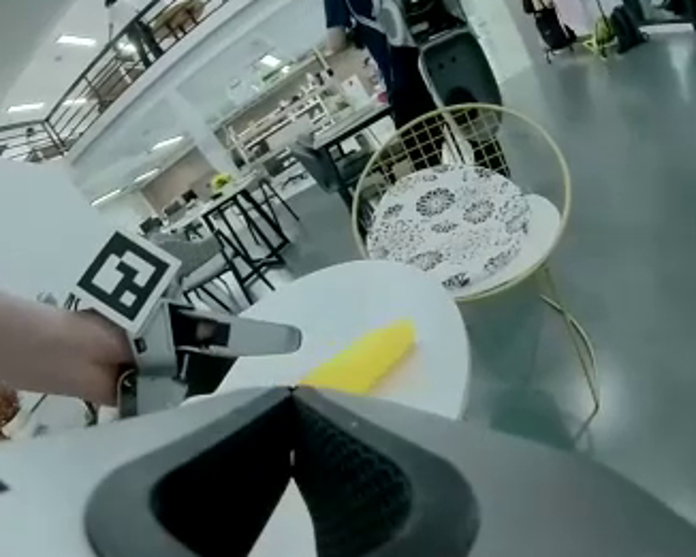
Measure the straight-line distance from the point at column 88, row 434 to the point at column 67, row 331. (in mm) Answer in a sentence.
Measured point to point, the point at column 88, row 434 and the point at column 67, row 331 are 193 mm apart.
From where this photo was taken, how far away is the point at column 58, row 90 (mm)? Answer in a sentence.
The point at column 58, row 90 has a depth from the camera of 3651 mm.
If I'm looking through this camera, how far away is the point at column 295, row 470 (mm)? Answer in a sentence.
Along the camera's viewing axis, the point at column 295, row 470 is 103 mm out.
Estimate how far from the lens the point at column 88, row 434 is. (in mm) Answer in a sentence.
The distance from the camera to the point at column 88, row 434 is 58 mm.
